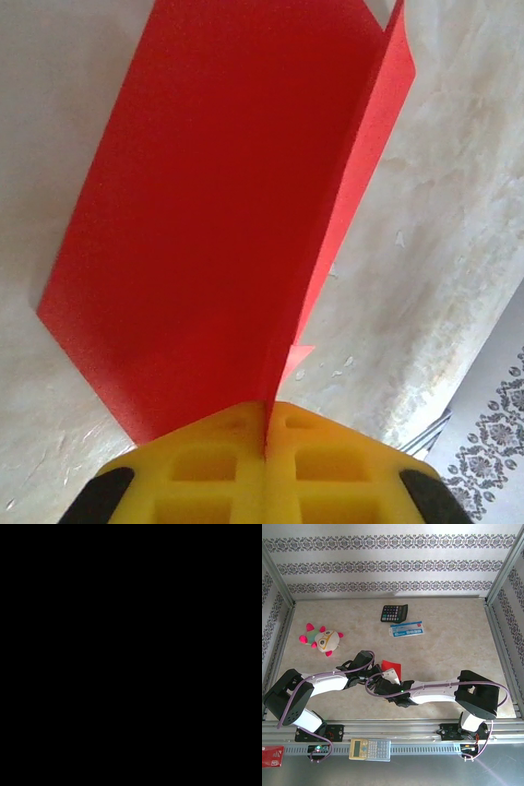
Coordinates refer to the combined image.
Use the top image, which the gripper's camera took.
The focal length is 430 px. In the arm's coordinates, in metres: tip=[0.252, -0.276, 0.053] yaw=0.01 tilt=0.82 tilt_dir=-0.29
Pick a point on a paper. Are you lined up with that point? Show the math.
Paper: pixel (215, 196)
Going straight down, the gripper lands at: (173, 340)
Gap right in the picture ~ 0.020 m
Gap up in the picture ~ 0.034 m
Picture right, in the arm's axes = (cos(yaw), sin(yaw)) = (cos(0.01), sin(0.01)) = (1.000, 0.010)
Picture up, in the arm's axes = (-sin(yaw), cos(yaw)) = (-0.010, 1.000)
Move = gap right * picture right + gap up * picture up = 0.020 * (1.000, 0.010) + 0.034 * (-0.010, 1.000) = (0.020, 0.034) m
New position = tip + move = (0.252, -0.276) + (0.020, 0.034) = (0.272, -0.242) m
Distance to move = sqrt(0.020**2 + 0.034**2) = 0.039 m
Lined up (within 0.02 m)? 0.039 >= 0.02, so no
